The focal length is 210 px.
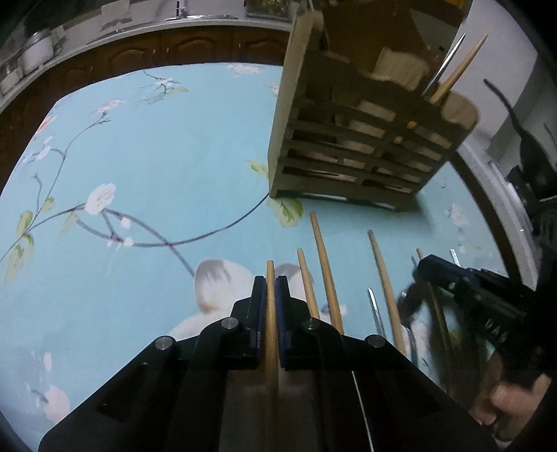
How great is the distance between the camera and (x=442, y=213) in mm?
215

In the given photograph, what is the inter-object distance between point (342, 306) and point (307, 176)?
0.318 feet

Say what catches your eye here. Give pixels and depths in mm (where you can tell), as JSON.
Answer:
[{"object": "slatted wooden holder", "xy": [351, 139], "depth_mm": 124}, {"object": "wooden chopstick", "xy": [271, 278]}, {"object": "blue floral worktop", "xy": [156, 167], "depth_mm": 168}]

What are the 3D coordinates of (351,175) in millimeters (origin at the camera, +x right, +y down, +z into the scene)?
(64, -41, 152)

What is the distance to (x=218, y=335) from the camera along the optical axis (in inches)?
2.80

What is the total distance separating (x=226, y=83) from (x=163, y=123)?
137 mm

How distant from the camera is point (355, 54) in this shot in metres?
0.11

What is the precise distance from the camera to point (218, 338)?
70mm

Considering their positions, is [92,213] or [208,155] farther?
[208,155]

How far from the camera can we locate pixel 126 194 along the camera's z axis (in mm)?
148

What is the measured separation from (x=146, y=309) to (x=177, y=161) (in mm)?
128

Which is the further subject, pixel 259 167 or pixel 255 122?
pixel 255 122

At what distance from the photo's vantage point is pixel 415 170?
0.15m

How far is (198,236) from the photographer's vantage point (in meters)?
0.14

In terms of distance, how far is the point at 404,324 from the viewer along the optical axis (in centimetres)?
13.4

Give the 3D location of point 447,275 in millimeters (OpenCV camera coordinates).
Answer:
(142, 37, 123)

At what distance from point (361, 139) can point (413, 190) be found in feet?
0.30

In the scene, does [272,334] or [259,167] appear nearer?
[272,334]
